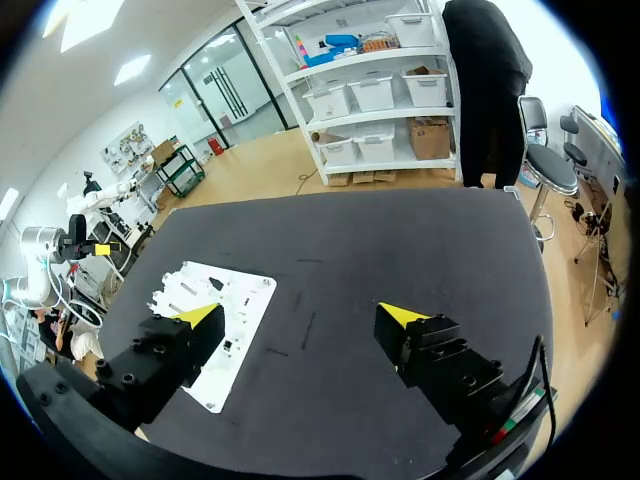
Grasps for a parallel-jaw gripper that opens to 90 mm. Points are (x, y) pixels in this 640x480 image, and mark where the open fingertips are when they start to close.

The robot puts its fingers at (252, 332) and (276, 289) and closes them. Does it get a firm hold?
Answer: No

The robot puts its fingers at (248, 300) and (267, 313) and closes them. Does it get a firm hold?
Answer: Yes

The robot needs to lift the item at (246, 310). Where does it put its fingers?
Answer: [[242, 302], [271, 315]]

